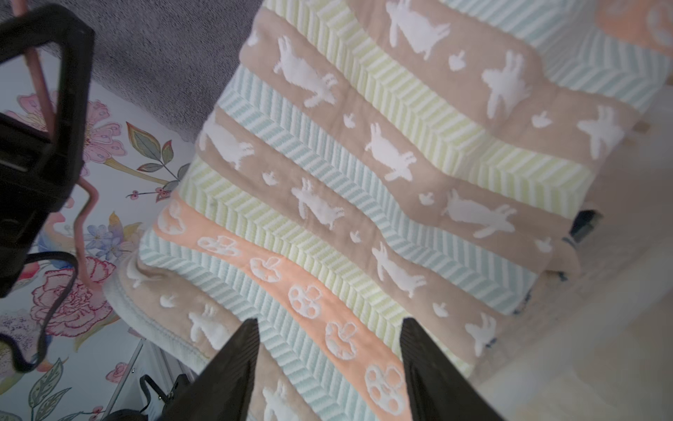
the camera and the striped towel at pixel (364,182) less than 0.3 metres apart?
yep
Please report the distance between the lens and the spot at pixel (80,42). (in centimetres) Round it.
From where the picture was taken, the spot at pixel (80,42) is about 11 centimetres away.
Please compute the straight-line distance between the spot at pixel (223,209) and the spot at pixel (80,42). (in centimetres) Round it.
The spot at pixel (223,209) and the spot at pixel (80,42) sit about 11 centimetres from each other.
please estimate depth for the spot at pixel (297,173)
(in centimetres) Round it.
The camera is separated from the spot at pixel (297,173) by 17 centimetres.
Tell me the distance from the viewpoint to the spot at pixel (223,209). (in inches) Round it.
Relative to the camera, the spot at pixel (223,209) sits at a depth of 7 inches.
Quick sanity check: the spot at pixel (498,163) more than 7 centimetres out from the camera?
yep
